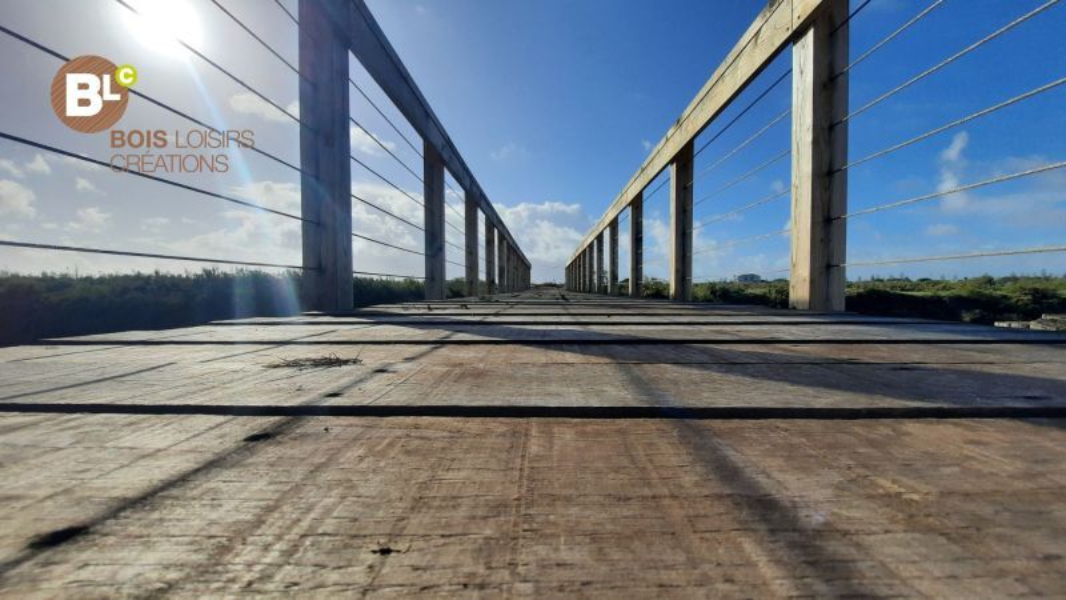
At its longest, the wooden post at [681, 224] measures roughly 3.2 feet.
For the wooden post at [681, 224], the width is 0.4 feet.
